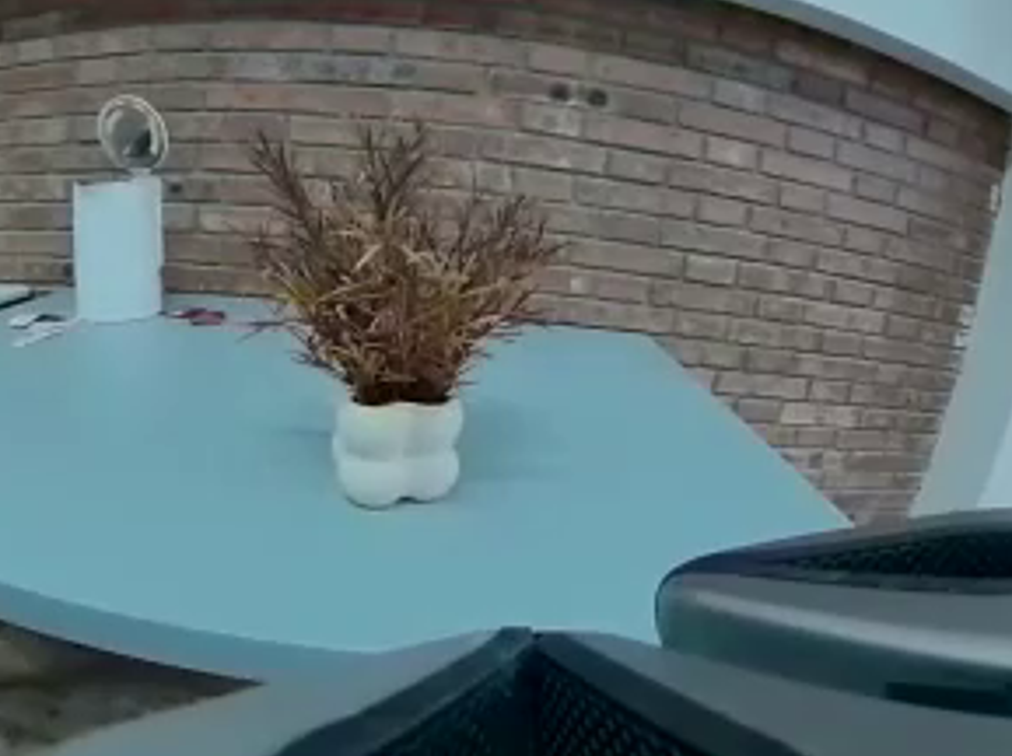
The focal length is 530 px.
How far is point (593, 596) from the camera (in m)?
0.304
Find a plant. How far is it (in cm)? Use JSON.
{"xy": [393, 278], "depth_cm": 30.0}
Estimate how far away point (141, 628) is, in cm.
23.5
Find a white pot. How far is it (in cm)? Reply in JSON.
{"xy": [393, 453], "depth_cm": 35.4}
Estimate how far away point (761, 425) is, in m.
1.108
